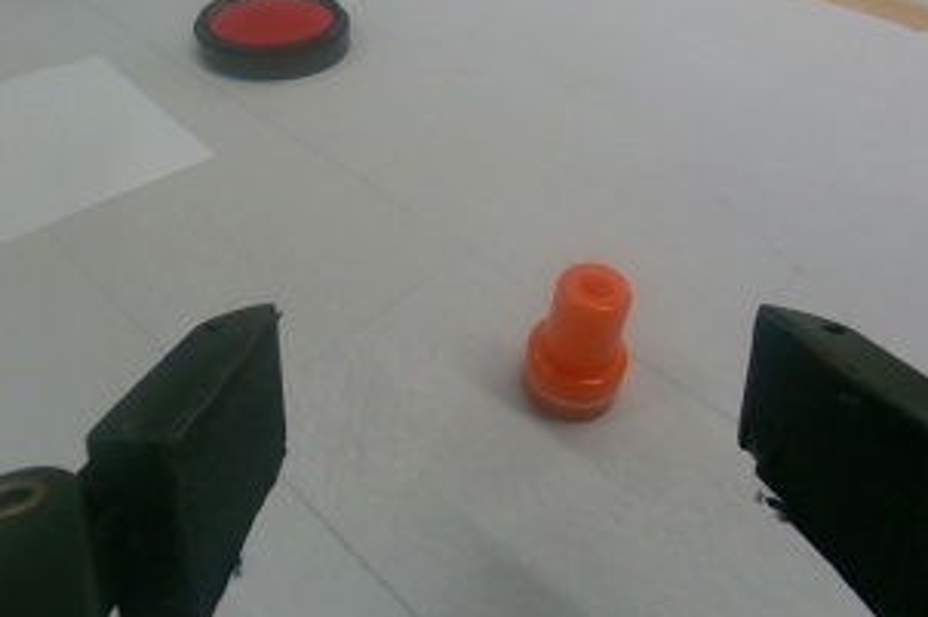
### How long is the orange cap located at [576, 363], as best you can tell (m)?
Best guess, 0.041 metres.

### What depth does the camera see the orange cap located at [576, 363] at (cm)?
Roughly 16.6 centimetres.

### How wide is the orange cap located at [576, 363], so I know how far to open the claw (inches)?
About 1.0 inches, judging by the image.

